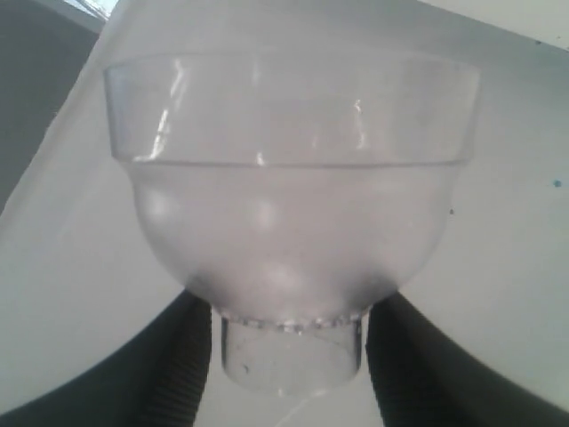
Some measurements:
Q: Compare the depth of the surface at (247, 360) and the surface at (119, 298). Which is farther?
A: surface at (119, 298)
Q: Compare the depth of the surface at (135, 387) and the surface at (101, 237). Which is farther?
A: surface at (101, 237)
Q: Tell me the distance from the viewpoint to the surface at (209, 317). (in centimetres) Digits only.
A: 11.2
Q: Give me the direct distance from the surface at (209, 317) to the surface at (135, 387). (in centimetres) Digits only.
A: 4.2
Q: I'd like the distance from the camera to the surface at (392, 349). (in centimetres) Digits only.
A: 9.7
Q: What's the depth of the surface at (197, 325) in this frame in centimetres? Digits only.
A: 10.1
